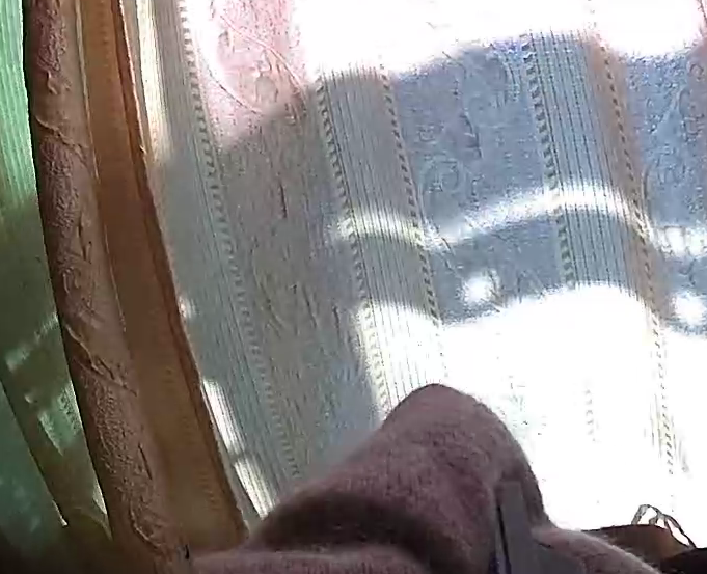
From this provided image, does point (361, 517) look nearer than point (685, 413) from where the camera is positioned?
Yes

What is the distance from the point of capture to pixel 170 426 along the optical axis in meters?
0.541

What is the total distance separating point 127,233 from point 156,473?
20.4cm

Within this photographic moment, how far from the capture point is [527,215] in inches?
17.12

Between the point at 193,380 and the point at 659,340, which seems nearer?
the point at 659,340

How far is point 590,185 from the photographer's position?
40.9 centimetres

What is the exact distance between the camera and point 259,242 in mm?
486

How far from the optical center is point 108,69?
457 mm

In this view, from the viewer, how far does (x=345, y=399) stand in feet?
1.772

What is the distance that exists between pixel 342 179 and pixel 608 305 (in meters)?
0.219

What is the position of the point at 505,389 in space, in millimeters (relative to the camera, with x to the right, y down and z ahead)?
(115, 78, 475)

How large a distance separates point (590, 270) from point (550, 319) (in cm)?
4.7

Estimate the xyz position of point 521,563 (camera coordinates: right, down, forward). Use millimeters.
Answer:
(25, 42, 89)

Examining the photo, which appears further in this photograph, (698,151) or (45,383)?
(45,383)

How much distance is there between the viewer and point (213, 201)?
1.541ft

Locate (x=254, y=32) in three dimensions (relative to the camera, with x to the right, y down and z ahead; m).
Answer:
(-0.078, -0.189, 0.448)

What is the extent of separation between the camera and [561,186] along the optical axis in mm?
420

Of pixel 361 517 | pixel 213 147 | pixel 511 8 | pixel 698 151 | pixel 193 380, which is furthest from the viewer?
pixel 193 380

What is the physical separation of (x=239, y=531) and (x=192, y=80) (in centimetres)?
39.8

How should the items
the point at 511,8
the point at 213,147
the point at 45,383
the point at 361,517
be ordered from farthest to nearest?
the point at 45,383 → the point at 213,147 → the point at 511,8 → the point at 361,517

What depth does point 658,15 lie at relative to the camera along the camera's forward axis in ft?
1.091

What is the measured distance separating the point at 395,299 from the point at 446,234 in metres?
0.069

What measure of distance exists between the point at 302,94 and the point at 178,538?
0.398 metres
